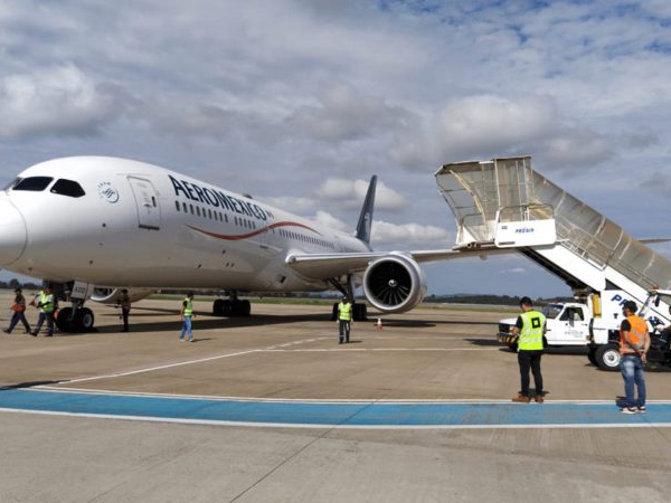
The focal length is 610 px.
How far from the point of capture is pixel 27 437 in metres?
5.56

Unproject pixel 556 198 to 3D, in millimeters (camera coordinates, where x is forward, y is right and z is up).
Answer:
(14801, 5378, 1292)

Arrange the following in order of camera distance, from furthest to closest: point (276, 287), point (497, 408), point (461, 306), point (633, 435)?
point (461, 306)
point (276, 287)
point (497, 408)
point (633, 435)

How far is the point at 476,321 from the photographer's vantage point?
3341 centimetres

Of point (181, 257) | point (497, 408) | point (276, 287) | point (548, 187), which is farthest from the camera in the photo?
point (276, 287)

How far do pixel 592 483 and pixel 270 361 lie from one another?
8186 millimetres

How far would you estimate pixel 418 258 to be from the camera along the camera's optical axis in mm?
26105

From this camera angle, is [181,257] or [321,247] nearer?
[181,257]

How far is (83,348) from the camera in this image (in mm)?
13710

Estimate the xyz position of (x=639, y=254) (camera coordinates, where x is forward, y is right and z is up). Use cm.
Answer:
(1416, 709, -7)

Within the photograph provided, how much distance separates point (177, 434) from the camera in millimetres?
5805

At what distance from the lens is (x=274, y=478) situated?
4.42 metres

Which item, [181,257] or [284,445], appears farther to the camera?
[181,257]

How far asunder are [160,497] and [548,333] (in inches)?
462

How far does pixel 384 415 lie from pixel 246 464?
252cm

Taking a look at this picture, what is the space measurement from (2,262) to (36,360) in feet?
13.7

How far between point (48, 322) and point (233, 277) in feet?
23.1

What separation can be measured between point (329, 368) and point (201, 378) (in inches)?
100

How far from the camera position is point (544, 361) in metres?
13.5

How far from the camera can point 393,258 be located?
73.1ft

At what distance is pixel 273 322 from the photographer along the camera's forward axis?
83.7ft

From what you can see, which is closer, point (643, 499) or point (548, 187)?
point (643, 499)

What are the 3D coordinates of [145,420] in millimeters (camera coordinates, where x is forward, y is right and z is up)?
(6385, -1962, -1756)
